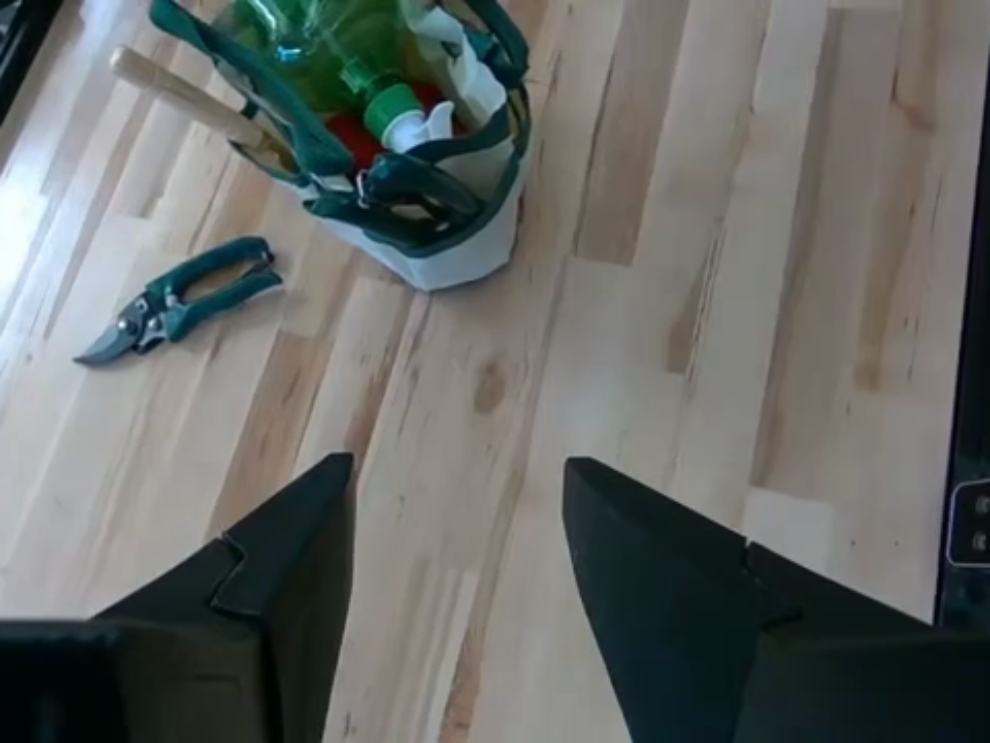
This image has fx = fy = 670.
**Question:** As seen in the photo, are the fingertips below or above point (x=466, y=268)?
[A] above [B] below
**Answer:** B

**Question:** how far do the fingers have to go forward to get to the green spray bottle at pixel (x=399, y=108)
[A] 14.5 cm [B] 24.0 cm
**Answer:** B

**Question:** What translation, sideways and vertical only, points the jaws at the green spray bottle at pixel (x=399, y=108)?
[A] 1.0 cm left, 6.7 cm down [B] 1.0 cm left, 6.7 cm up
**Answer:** B

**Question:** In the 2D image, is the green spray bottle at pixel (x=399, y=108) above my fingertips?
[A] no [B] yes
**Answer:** B

